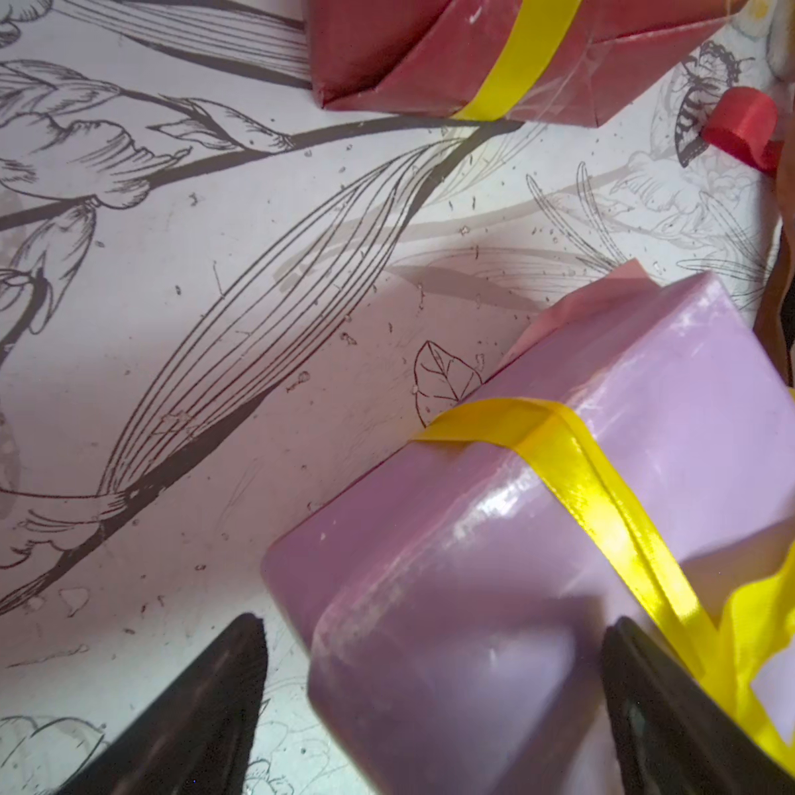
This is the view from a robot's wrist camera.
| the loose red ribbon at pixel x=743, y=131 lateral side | right |
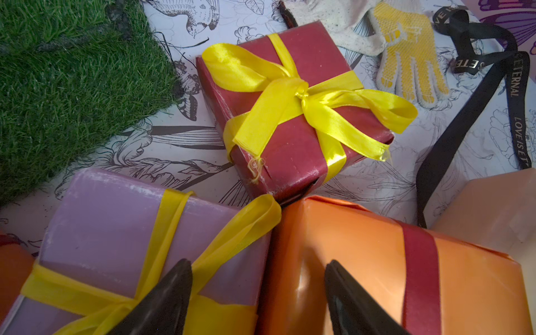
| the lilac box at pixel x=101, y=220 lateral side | left |
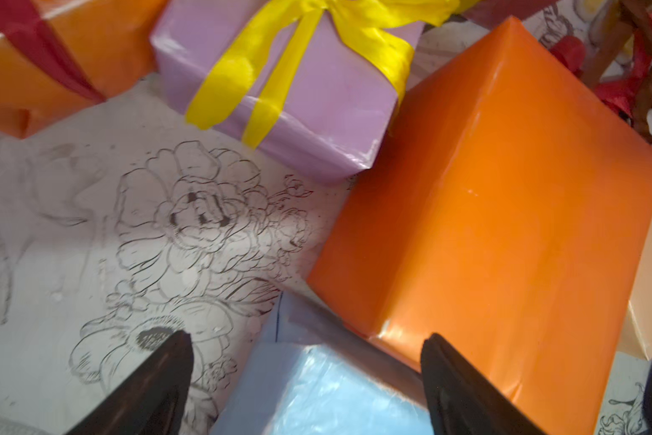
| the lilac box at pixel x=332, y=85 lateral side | right |
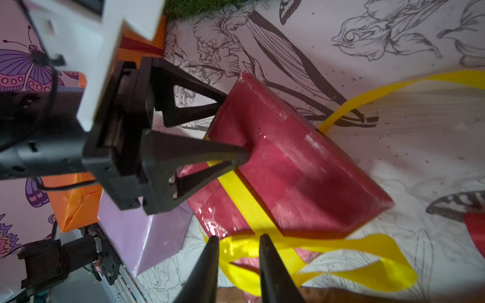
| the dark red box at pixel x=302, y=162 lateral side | right |
